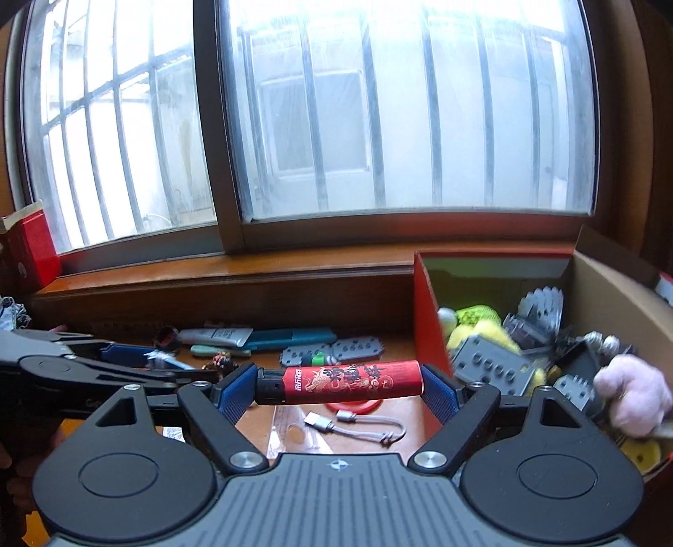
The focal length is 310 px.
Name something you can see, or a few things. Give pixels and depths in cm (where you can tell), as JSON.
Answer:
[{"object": "black cap", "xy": [271, 386], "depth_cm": 11.9}, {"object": "box", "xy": [425, 303]}, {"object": "short white cable", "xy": [324, 423]}, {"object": "clear ruler", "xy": [295, 434]}]

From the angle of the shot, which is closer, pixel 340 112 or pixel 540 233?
pixel 540 233

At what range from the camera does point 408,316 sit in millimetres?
432

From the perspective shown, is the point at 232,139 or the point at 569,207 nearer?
the point at 232,139

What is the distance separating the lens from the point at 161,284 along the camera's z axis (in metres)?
0.448

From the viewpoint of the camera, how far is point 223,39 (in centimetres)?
36.4

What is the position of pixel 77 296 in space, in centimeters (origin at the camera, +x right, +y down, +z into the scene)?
(-52.8, 0.4, 46.8)

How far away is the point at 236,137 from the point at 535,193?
61.5 cm

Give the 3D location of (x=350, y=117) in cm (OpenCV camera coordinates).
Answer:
(1.9, -34.0, 54.0)

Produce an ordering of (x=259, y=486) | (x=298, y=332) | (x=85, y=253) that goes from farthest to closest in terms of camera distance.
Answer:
(x=85, y=253)
(x=298, y=332)
(x=259, y=486)

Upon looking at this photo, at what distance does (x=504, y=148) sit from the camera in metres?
0.539

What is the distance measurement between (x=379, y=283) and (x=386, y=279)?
11mm

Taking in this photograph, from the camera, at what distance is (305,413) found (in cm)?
32.2

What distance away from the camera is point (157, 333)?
1.559 ft

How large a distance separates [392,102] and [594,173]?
0.414 meters

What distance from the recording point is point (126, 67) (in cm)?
46.4

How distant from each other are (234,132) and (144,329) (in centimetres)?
37.4

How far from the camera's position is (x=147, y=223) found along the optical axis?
0.655m
